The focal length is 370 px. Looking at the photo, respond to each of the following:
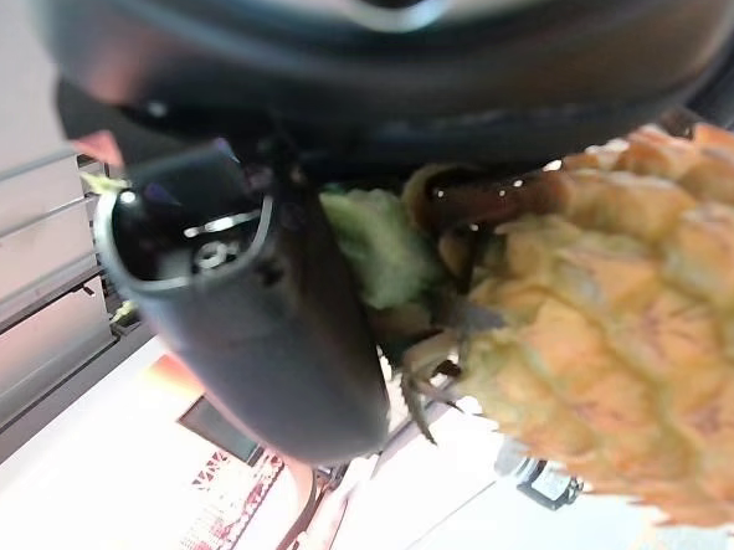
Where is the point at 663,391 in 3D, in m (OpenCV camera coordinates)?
(0.057, 0.022, 0.069)

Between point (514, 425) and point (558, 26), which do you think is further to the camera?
point (514, 425)

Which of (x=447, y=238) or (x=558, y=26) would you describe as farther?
(x=447, y=238)

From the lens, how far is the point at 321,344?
2.69 inches

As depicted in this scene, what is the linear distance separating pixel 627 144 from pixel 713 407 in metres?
0.055

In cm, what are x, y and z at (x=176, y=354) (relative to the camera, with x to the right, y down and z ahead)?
(-3.3, 1.4, 6.5)

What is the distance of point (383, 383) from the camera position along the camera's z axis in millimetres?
90

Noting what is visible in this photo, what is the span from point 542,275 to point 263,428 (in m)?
0.067

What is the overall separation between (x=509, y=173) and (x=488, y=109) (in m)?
0.021

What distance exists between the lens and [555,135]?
5.8 cm

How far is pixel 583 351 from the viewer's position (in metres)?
0.073

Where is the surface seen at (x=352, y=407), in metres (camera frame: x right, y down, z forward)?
(-0.003, 0.029, 0.081)

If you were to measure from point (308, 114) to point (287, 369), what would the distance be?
4.3 cm

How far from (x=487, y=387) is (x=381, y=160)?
0.054m

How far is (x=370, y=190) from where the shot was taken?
0.074 metres

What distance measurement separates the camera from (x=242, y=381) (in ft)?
0.225

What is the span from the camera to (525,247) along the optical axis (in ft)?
0.255

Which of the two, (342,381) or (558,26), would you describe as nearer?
(558,26)

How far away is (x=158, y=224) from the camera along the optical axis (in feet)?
0.202

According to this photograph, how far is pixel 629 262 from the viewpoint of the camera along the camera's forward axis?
0.071 m
